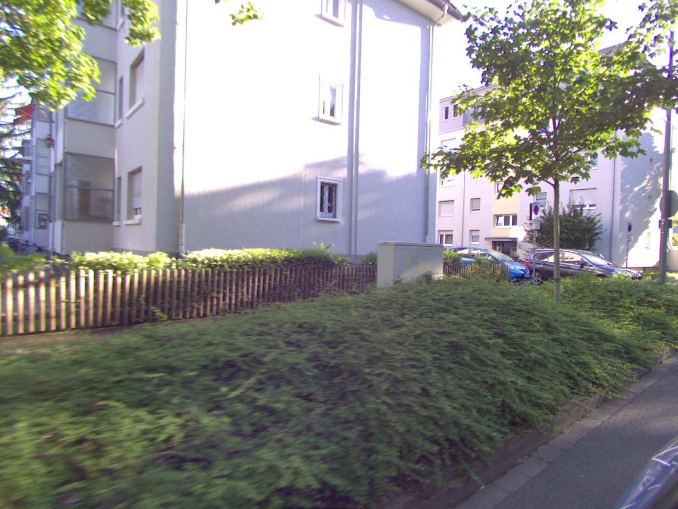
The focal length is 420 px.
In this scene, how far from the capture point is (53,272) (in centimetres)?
577

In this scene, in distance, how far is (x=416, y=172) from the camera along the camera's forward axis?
15883mm

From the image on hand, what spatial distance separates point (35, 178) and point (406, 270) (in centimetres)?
2691

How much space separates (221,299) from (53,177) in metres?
11.4

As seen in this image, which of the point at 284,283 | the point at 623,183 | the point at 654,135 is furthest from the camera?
the point at 654,135

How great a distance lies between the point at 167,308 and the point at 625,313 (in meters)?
7.74

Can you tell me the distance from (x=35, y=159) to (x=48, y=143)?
11.3 meters

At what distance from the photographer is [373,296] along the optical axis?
4.91 m

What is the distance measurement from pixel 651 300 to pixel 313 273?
21.4 feet

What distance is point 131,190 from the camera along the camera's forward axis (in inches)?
489

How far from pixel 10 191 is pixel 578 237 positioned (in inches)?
2021

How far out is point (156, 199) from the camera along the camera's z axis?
32.7 feet

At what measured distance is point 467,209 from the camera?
3798 cm

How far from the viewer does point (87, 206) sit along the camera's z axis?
13.3m

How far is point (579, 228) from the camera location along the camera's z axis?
27391 mm

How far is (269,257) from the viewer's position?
8.12m

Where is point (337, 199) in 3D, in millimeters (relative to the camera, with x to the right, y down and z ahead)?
(-46, -1714, 13672)

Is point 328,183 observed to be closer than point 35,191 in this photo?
Yes

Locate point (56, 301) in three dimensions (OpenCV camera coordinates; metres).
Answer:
(-3.97, 0.63, 5.81)

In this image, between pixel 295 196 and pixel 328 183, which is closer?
pixel 295 196

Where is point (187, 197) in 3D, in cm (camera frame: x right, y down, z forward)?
(-381, -137, 1043)

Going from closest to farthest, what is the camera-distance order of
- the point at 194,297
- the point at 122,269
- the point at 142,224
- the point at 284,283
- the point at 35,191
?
the point at 122,269 < the point at 194,297 < the point at 284,283 < the point at 142,224 < the point at 35,191

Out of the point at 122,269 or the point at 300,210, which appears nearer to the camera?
the point at 122,269
